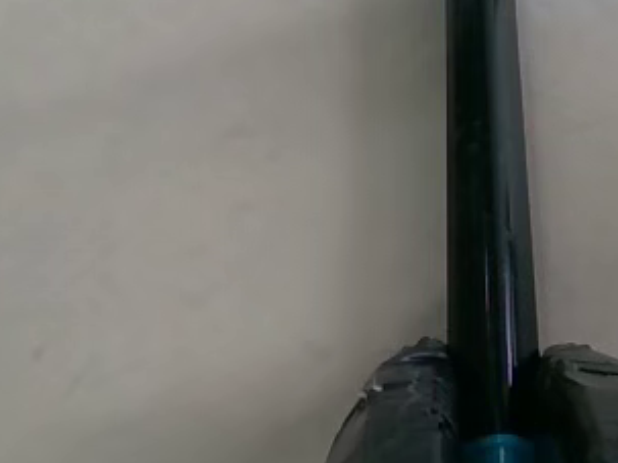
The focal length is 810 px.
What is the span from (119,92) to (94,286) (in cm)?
3.4

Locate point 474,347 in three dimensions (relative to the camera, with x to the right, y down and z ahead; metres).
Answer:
(0.019, 0.014, 0.093)

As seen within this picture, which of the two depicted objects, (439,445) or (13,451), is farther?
(13,451)

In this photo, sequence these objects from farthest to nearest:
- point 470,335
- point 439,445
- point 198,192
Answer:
point 198,192
point 470,335
point 439,445

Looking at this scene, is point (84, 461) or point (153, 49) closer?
point (84, 461)

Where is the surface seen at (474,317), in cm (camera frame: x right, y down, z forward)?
(2.0, 1.0, 9.4)

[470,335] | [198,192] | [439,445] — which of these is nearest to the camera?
[439,445]

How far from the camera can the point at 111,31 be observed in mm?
139

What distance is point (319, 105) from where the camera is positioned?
127mm

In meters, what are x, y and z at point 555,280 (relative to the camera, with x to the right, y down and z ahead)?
(0.033, 0.006, 0.104)

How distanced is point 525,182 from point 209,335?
1.83 inches

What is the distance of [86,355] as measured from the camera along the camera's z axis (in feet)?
0.353

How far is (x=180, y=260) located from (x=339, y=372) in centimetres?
2.8

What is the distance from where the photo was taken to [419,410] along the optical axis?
7.5 centimetres

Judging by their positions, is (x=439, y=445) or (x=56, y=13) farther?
(x=56, y=13)

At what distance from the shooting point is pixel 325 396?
10.1 cm

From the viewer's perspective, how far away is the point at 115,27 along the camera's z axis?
0.457 ft

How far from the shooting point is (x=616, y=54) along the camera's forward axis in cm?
12.4

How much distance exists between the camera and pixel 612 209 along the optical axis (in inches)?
4.26

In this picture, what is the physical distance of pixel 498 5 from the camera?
0.118 meters

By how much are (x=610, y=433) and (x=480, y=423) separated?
0.072 ft

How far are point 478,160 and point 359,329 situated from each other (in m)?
0.027
